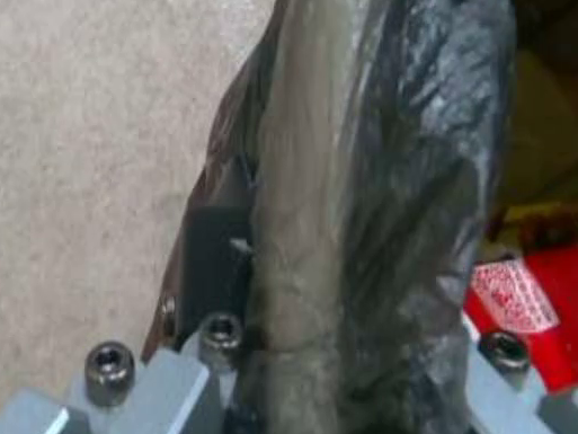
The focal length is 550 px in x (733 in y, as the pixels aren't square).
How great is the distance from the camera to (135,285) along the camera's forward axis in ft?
1.505

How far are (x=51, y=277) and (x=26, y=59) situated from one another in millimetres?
196

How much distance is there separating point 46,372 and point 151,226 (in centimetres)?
13.0

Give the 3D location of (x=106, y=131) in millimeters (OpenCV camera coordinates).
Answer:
(-177, -62, 516)

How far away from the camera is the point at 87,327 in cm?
43.6

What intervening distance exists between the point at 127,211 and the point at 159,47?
0.509 ft

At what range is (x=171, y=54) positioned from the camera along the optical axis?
0.569m

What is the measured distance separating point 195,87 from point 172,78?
0.082 feet

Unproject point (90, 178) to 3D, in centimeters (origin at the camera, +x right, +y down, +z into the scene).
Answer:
(-18.4, -2.6, 49.2)

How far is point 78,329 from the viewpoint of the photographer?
17.06 inches

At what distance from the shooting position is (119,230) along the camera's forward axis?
47.6 centimetres

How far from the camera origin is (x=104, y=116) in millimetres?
522

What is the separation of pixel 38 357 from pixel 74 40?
265 mm

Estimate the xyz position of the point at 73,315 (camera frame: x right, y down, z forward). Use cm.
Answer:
(-17.8, 6.1, 43.8)

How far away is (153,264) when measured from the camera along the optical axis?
1.538 ft

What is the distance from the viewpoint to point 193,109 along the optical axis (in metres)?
0.544

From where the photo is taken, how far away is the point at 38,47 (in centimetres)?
54.1
